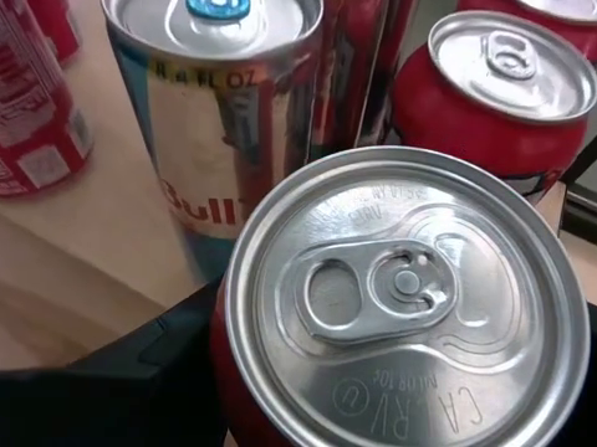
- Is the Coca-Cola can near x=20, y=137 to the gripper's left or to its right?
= left
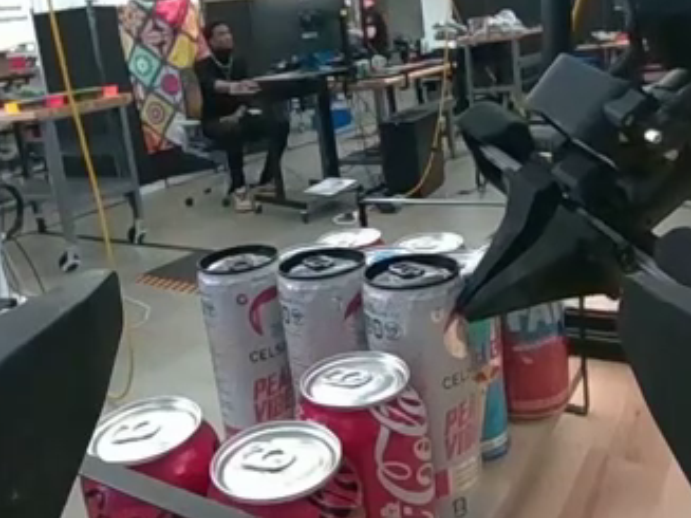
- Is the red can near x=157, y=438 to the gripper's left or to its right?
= left
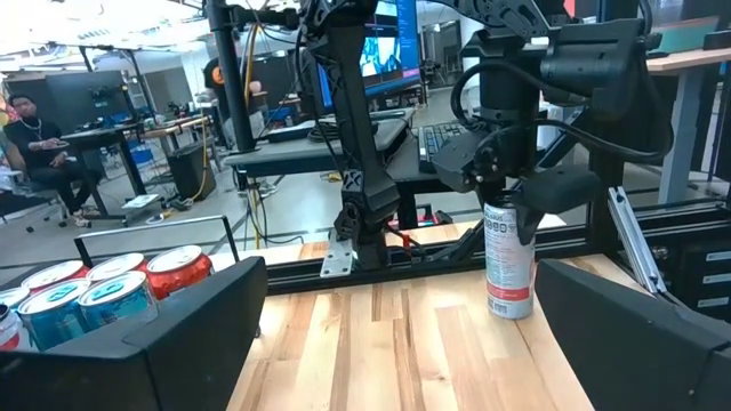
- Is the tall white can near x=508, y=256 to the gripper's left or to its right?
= right
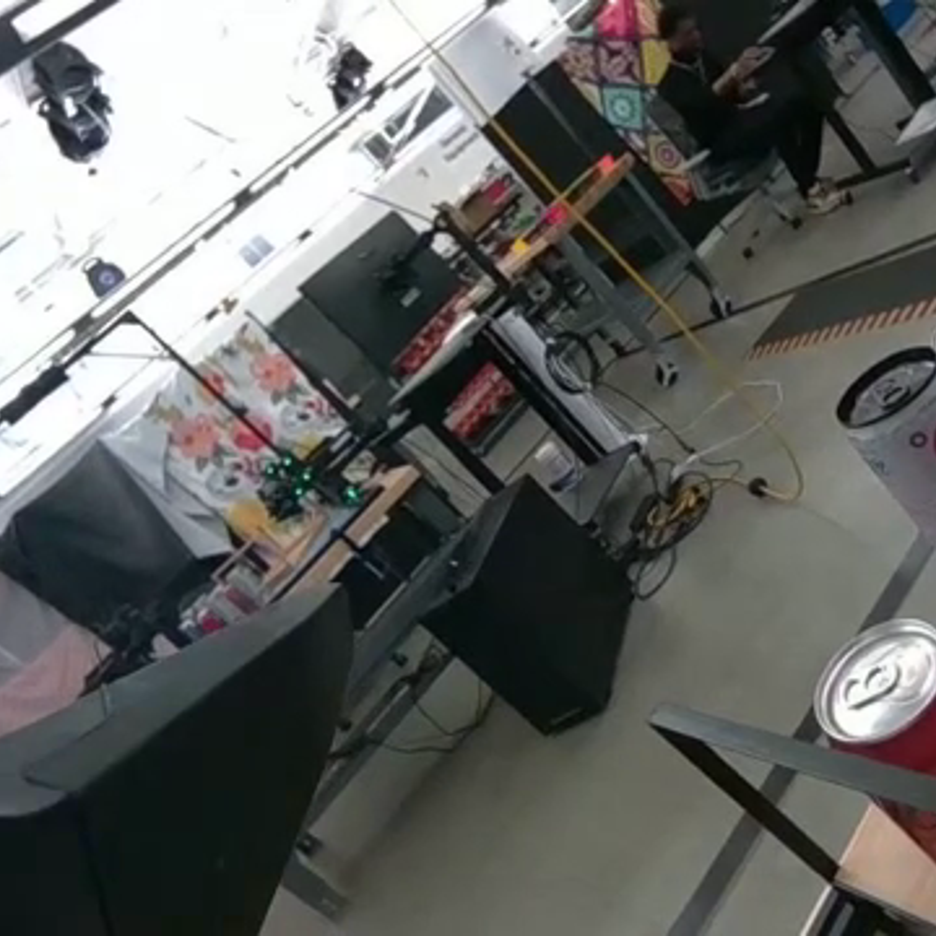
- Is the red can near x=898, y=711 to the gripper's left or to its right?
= right
